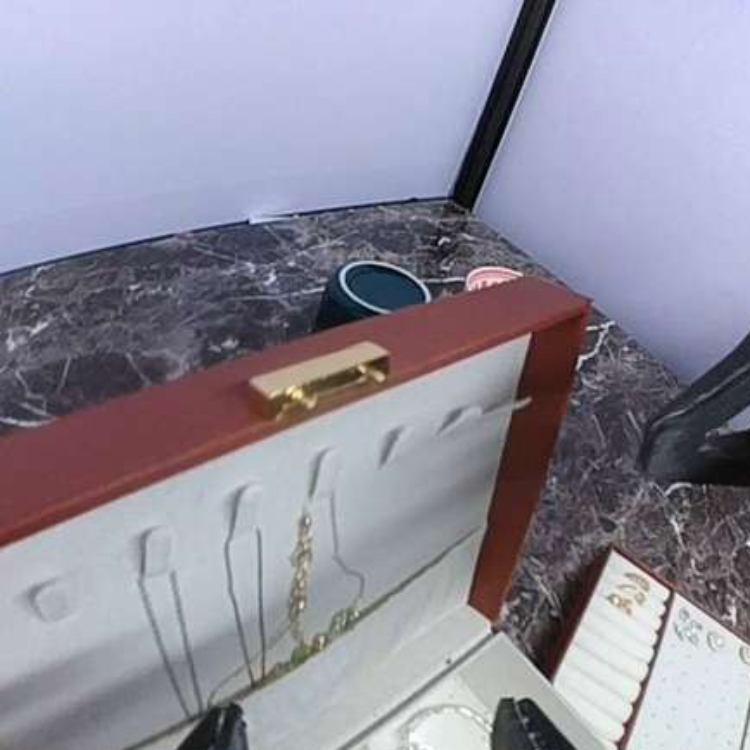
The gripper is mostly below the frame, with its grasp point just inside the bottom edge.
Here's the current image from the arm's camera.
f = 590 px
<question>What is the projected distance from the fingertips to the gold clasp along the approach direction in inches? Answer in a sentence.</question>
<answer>For the fingertips to be even with the gold clasp, the arm must advance 1.9 inches.</answer>
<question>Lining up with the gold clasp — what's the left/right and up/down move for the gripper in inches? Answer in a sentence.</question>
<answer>Before approaching the gold clasp, the arm must first move 0.6 inches to the left and 1.7 inches up.</answer>
